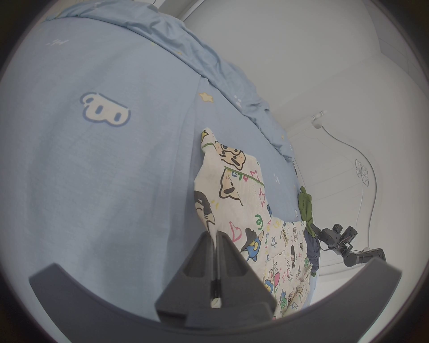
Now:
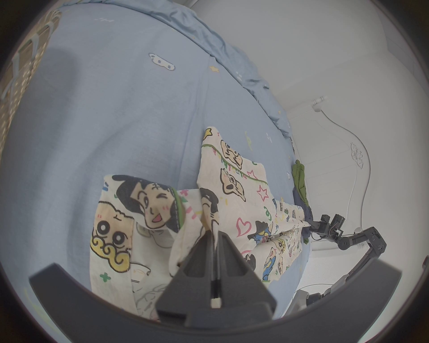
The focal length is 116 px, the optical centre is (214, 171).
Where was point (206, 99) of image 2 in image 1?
[190, 170]
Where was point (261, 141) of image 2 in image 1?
[269, 194]
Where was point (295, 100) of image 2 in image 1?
[293, 117]
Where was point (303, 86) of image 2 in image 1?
[301, 101]
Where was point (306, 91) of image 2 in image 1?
[304, 106]
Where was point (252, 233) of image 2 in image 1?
moved
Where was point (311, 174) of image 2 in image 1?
[315, 196]
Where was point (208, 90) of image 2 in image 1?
[194, 145]
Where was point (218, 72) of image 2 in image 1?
[212, 101]
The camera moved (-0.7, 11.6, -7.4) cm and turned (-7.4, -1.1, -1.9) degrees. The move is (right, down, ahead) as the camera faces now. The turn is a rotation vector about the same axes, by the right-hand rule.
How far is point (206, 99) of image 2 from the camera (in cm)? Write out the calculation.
Match in image 1: (190, 170)
Lens distortion: too large to triangulate
Depth by eye ≈ 19.1 cm
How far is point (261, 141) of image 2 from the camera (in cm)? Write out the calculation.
Match in image 1: (269, 194)
Lens distortion: too large to triangulate
Depth by eye ≈ 33.3 cm
